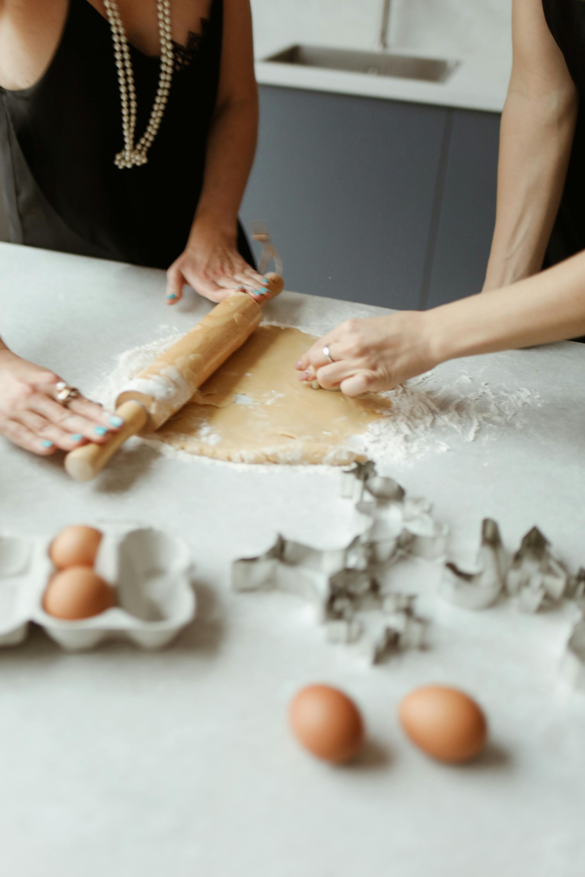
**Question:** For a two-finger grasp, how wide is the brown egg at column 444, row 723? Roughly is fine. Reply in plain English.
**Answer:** Something like 4cm.

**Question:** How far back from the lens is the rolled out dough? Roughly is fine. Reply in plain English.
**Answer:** It's about 93cm away.

